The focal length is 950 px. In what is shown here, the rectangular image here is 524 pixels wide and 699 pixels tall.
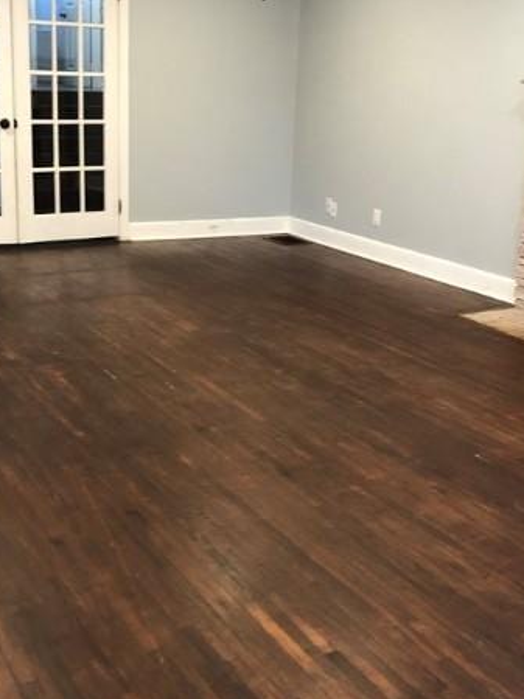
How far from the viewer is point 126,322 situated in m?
5.49

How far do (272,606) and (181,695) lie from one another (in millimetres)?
469

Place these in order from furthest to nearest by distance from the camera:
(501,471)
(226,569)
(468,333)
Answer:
(468,333) → (501,471) → (226,569)

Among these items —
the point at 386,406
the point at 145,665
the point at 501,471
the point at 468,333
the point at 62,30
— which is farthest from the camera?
the point at 62,30

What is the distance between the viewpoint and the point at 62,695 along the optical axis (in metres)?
2.27

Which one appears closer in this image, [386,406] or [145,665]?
[145,665]

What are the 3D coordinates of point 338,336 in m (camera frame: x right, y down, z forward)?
(0.43, -0.08, 5.43)

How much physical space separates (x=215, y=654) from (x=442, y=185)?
4.98 m

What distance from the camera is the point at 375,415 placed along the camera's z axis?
13.8 ft

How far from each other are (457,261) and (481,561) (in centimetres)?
406

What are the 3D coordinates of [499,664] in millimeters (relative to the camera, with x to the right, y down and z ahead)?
(615, 814, 2468)

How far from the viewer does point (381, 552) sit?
3.02m

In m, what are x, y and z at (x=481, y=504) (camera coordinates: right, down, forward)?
(0.78, 0.55, 3.39)

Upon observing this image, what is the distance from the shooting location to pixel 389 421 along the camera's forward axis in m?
4.15

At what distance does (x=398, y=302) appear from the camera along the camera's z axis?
6.27 metres

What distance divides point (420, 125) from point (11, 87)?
10.0 feet

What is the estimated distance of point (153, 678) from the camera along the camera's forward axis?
235 cm

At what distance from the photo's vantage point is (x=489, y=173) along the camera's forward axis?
21.0 ft

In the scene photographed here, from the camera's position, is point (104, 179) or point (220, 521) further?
point (104, 179)

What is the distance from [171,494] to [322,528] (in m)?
0.56

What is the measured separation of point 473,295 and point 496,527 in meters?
3.49

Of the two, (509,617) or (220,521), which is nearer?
(509,617)

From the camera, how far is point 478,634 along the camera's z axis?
259 cm
